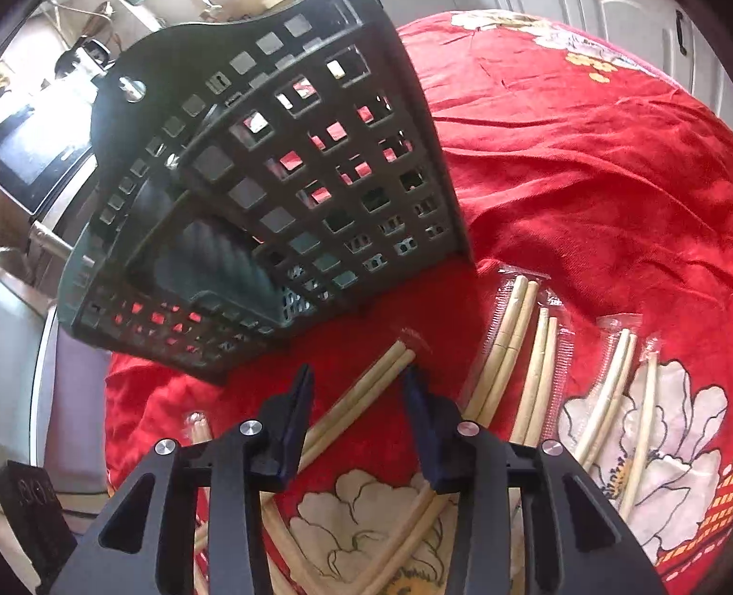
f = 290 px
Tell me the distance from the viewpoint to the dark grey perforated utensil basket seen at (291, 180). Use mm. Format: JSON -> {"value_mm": 75}
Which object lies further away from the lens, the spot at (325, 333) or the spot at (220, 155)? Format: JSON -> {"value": "spot at (325, 333)"}
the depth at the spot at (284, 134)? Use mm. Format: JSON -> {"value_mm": 62}
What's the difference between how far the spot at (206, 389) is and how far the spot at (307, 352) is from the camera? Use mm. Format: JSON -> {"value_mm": 22}
